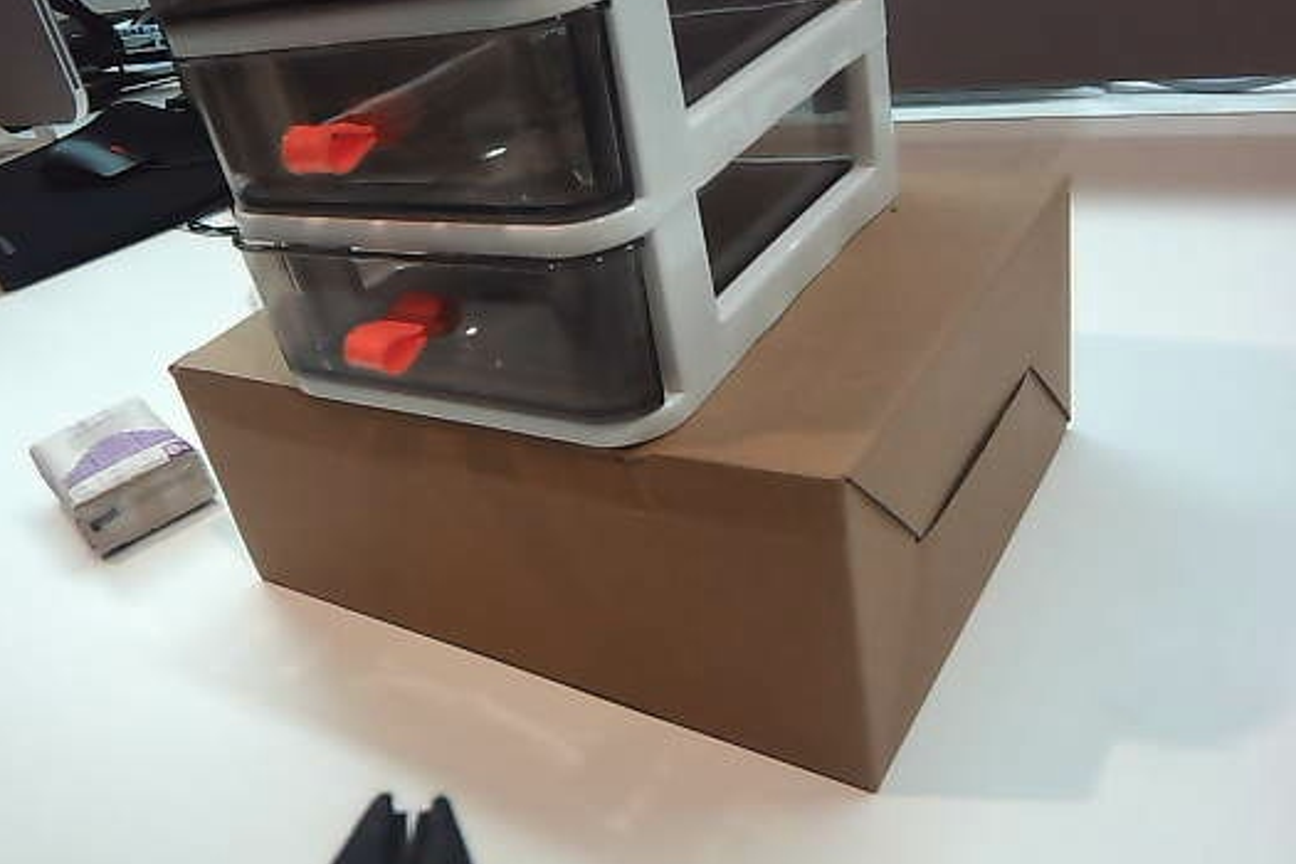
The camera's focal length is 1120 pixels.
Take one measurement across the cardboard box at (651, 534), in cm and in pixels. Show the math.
Actual size ≈ 24.5 cm
Edges: (336, 603), (1055, 447)
Apparent size = √((1055 - 336)² + (603 - 447)²) = 736 px
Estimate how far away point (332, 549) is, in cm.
37.6
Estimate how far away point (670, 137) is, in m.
0.251
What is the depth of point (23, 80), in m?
1.272
